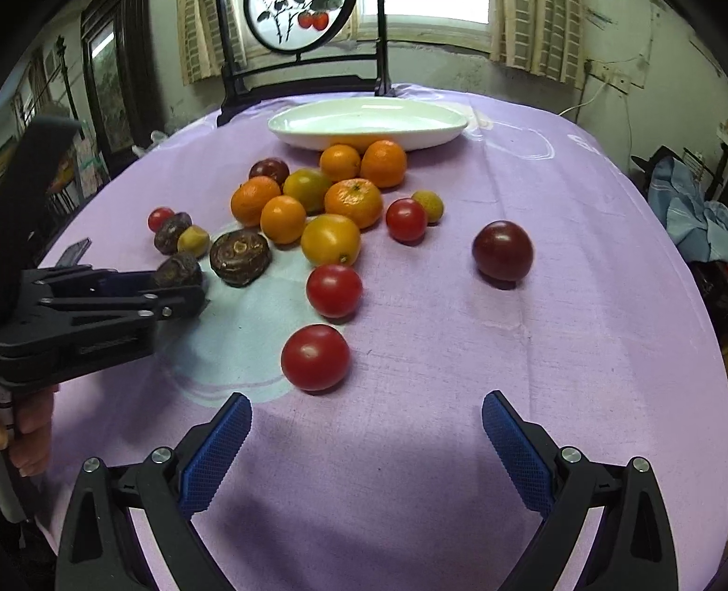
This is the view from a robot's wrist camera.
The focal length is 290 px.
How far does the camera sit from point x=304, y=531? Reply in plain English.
9.2 centimeters from the camera.
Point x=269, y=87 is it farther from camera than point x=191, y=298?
Yep
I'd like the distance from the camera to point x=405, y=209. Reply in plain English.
Depth: 19.2 centimeters.
